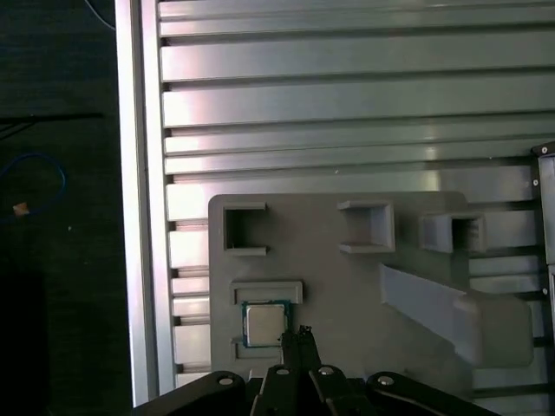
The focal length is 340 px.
I need to know if the grey plastic tray @ 347,287 is closer than 40 centimeters to the camera. Return JSON. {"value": true}
What's the range from the camera to the cpu @ 264,323? (Unit: cm) Return JSON. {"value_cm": 26.7}
Pick the nearer of the spot at 540,138 and the spot at 432,390. Return JSON. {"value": "spot at 432,390"}
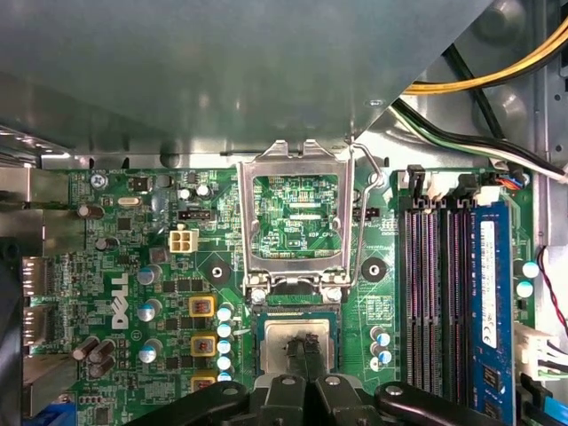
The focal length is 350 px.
I need to know if the cpu @ 276,346 is closer than 26 centimeters to the camera. Return JSON. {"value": true}
What's the range from the camera to the socket @ 295,309? (Unit: cm) Return JSON. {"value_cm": 16.6}
Pick the nearer of the green board @ 133,266 and the spot at 306,137. Return JSON. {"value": "spot at 306,137"}
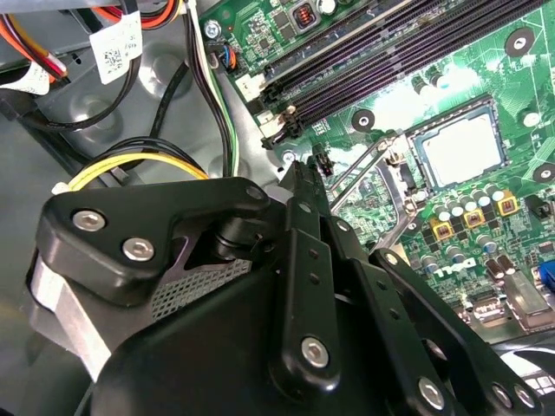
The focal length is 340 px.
I need to know if the spot at 139,35 is closer than 20 centimeters to the camera. Return JSON. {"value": true}
What's the range from the camera to the cpu @ 461,150? (Unit: cm) Return JSON. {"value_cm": 17.8}
Pick the nearer of the spot at 129,211 and the spot at 329,51. Return JSON. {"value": "spot at 129,211"}
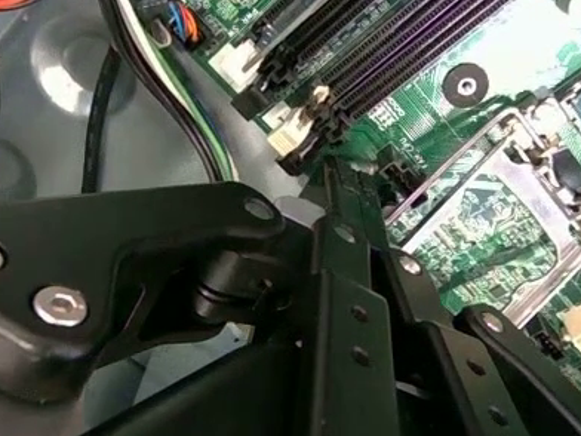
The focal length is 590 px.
I need to know if the spot at 51,261 is closer than 10 centimeters to the camera. Return JSON. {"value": true}
What's the range from the camera to the spot at 101,71? (Unit: cm) Return JSON. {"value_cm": 16.7}
Pick the nearer of the spot at 236,20 and the spot at 266,154. Return JSON. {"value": "spot at 236,20"}
